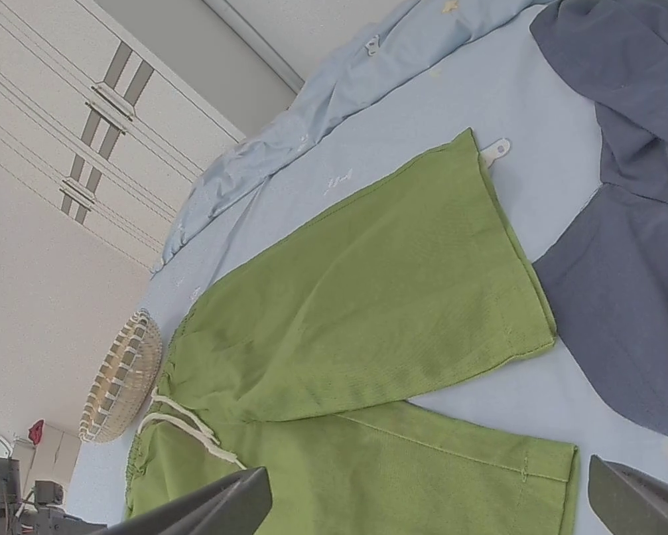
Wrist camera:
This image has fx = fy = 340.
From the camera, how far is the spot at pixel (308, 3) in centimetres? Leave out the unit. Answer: 136.7
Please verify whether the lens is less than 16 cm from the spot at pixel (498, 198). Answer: no
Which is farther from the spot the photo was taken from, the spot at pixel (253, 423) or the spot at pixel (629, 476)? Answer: spot at pixel (253, 423)
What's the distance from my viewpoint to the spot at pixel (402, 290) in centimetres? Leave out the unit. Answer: 22.3
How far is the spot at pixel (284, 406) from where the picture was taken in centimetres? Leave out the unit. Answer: 23.7
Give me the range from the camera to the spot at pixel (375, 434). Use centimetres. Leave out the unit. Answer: 18.9
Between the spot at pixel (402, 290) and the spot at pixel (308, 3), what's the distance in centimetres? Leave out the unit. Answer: 165.8
